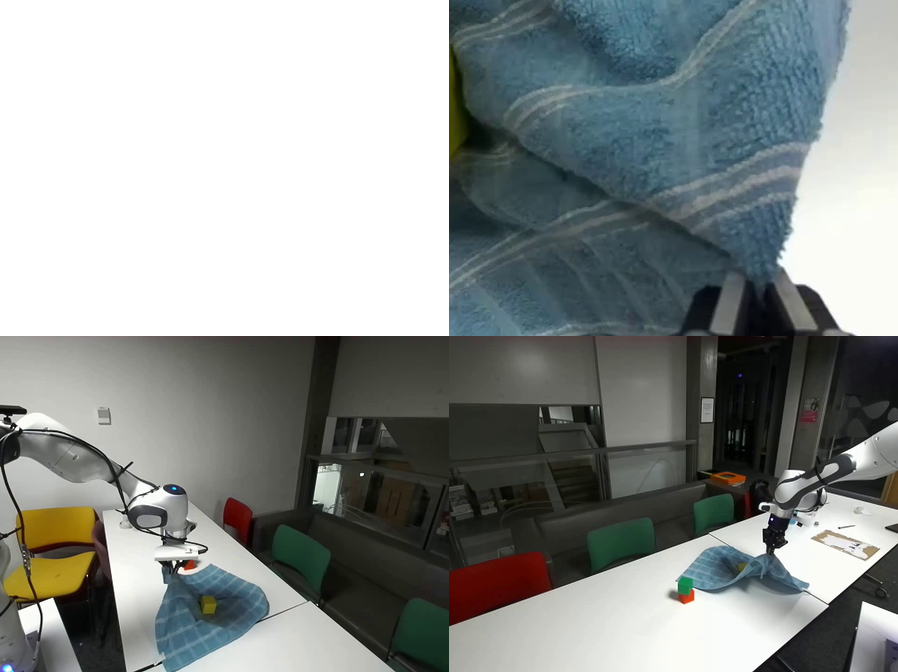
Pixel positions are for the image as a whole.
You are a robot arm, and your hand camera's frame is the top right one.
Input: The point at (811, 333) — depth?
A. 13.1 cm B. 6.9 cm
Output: A. 13.1 cm
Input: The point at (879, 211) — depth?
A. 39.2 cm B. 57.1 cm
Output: A. 39.2 cm
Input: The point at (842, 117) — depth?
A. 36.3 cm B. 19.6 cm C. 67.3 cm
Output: A. 36.3 cm
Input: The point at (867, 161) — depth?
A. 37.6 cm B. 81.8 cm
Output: A. 37.6 cm
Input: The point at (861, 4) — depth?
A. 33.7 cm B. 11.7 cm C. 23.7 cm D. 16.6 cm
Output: A. 33.7 cm
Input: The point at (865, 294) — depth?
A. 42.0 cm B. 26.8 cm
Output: A. 42.0 cm
